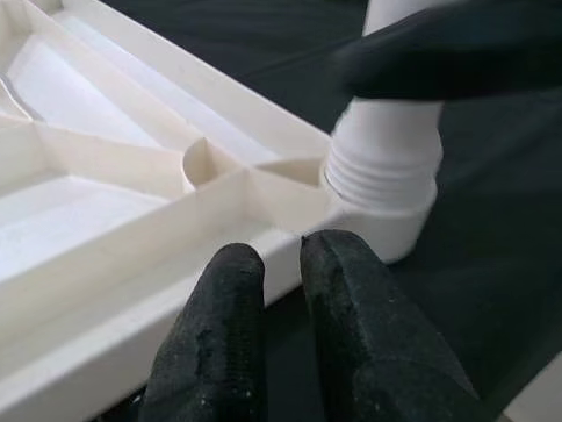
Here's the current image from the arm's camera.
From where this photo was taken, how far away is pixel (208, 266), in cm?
8.7 cm
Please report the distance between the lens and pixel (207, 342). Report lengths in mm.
65 mm
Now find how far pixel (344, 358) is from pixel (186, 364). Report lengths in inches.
0.9 in
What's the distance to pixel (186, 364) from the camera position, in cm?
6.2 cm
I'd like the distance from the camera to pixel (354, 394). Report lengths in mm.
62 mm
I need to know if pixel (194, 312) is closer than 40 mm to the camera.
nope
